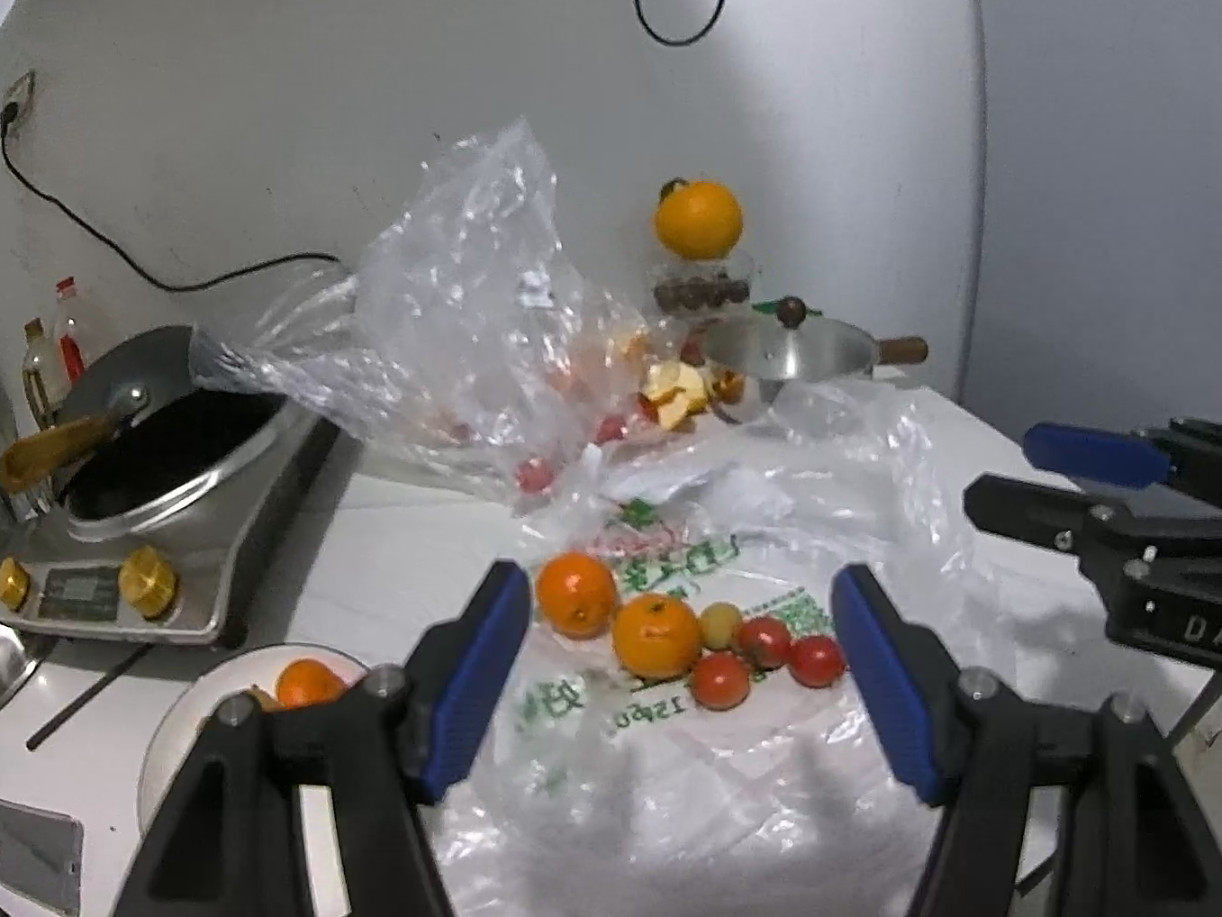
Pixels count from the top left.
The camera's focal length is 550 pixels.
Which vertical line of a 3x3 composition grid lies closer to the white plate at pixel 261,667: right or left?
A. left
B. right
A. left
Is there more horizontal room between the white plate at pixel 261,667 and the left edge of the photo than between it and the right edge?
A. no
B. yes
A. no
